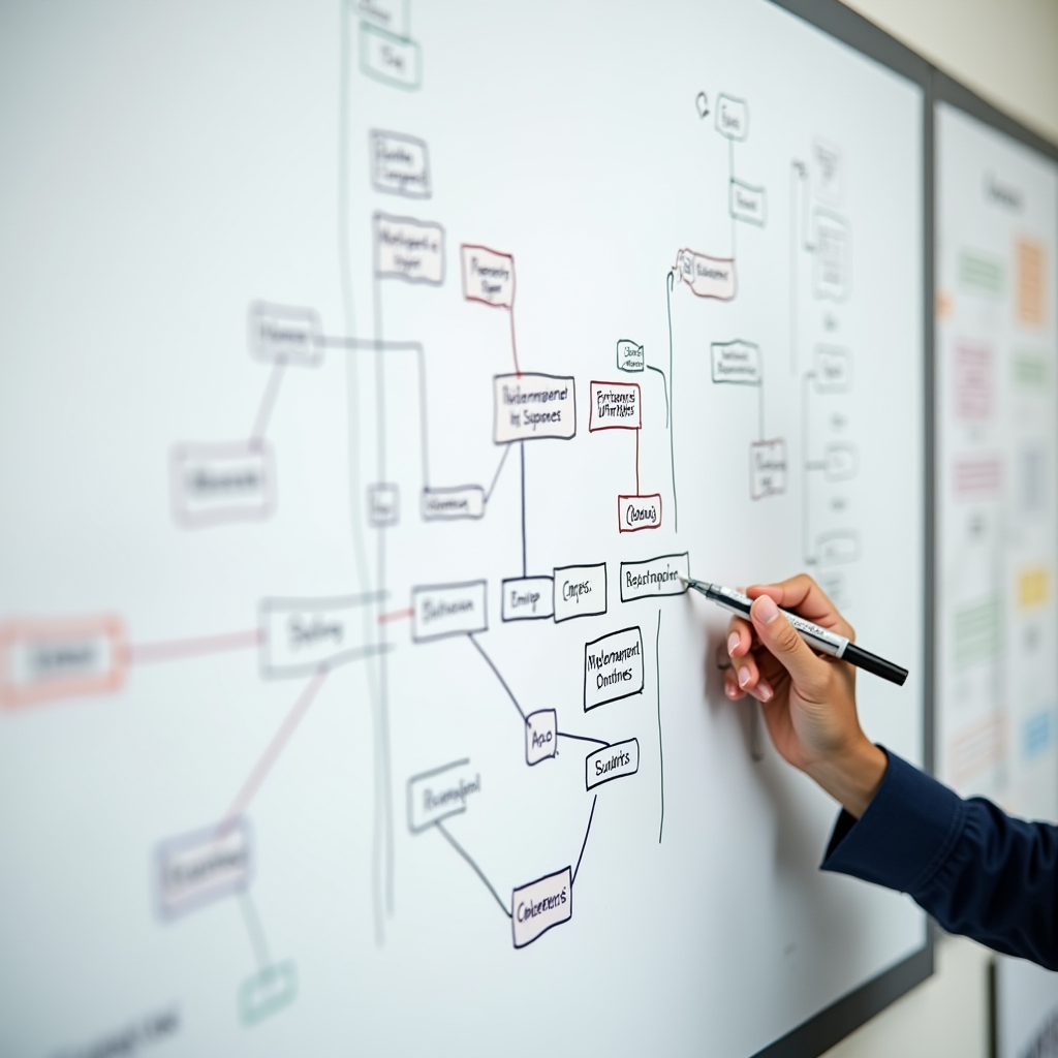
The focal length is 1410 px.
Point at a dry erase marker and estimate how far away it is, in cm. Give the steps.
Location: (807, 631)
Endpoints: (682, 577), (907, 676)
Apparent span = √((907 − 682)² + (676 − 577)²) = 246 px
True span ≈ 13.1 cm
Depth = focal length × true span ÷ apparent span = 1410 × 13.1 ÷ 246 = 75.1 cm
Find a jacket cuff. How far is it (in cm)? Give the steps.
Location: (898, 831)
Endpoints: (838, 873), (950, 789)
Apparent span = √((950 − 838)² + (873 − 789)²) = 140 px
True span ≈ 8.1 cm
Depth = focal length × true span ÷ apparent span = 1410 × 8.1 ÷ 140 = 81.6 cm
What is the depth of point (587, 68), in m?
0.695
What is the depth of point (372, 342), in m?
0.613
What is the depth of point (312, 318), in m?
0.596
